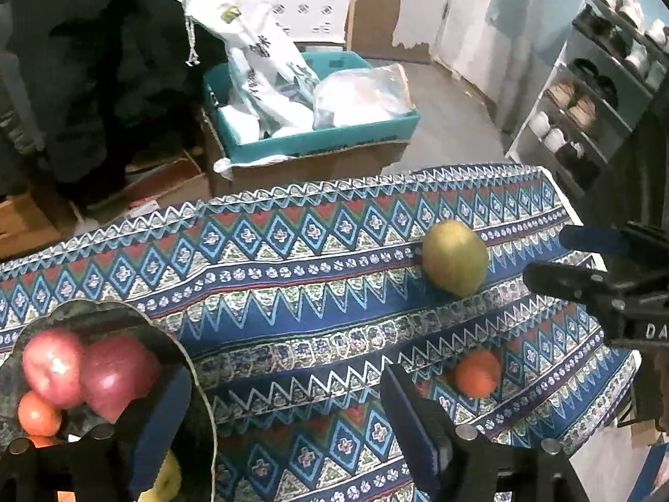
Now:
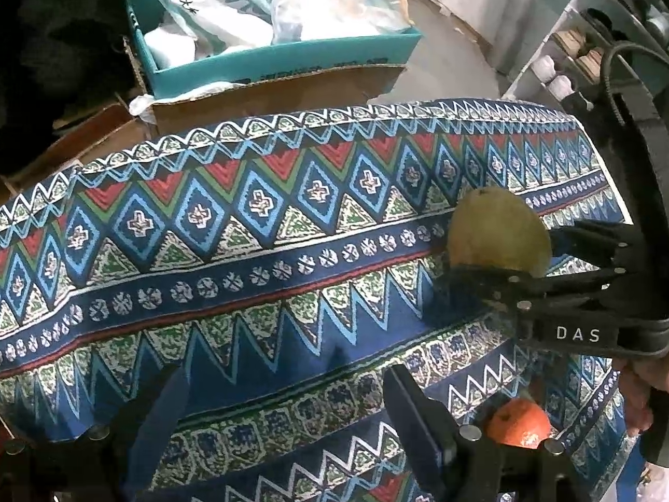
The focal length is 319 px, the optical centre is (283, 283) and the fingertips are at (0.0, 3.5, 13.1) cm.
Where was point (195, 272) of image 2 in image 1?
[279, 264]
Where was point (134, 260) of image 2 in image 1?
[245, 253]
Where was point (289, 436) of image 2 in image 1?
[329, 353]
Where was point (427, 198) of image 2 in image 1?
[411, 232]
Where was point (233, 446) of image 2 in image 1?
[297, 354]
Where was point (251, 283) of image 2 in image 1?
[309, 272]
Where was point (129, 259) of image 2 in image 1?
[243, 253]
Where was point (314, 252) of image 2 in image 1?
[342, 259]
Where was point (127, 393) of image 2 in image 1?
[239, 321]
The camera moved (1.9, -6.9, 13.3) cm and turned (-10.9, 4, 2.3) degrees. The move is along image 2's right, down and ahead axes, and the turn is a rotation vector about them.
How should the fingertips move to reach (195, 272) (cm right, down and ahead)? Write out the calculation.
Match in image 1: (279, 264)
Lens distortion: small
Corrected for the turn = (279, 264) rotated by (10.9, -4, -2.3) degrees = (254, 202)
Disparity in y = 202 - 272 = -70 px
Pixels from centre = 202 - 283 = -81 px
Depth = (focal length * move down - pixels from centre * move ahead) / disparity = (319 * (-6.9) - (-81) * 13.3) / (-70) = (-2201.1 - (-1077.3)) / (-70) = -1123.8 / (-70) = 16.1 cm
Right of the camera = (x - centre x) * depth / focal length = (195 - 283) * 16.1 / 319 = -4.4 cm
Down from the camera = (y - centre y) * depth / focal length = (272 - 283) * 16.1 / 319 = -0.6 cm
From the fingertips = (right, down, depth) - fingertips = (-4.4, -0.6, 16.1) - (0.0, 3.5, 13.1) = (-4.4, -4.1, 3.0) cm
Between the fingers? no
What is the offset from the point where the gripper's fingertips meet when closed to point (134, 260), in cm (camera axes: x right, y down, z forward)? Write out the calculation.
Match in image 1: (245, 253)
Lens distortion: too large to triangulate
Estimated depth ~ 15.1 cm
Right of the camera ~ -7.7 cm
Down from the camera ~ -1.2 cm
From the fingertips = (right, down, depth) - fingertips = (-7.7, -1.2, 15.1) - (0.0, 3.5, 13.1) = (-7.7, -4.7, 2.0) cm
Between the fingers? no
